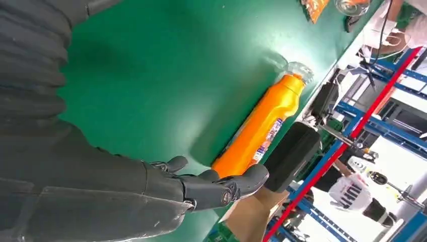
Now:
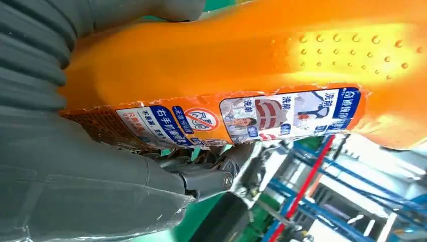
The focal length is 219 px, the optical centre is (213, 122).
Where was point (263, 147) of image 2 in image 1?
[337, 69]
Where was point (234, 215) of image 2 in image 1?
[305, 146]
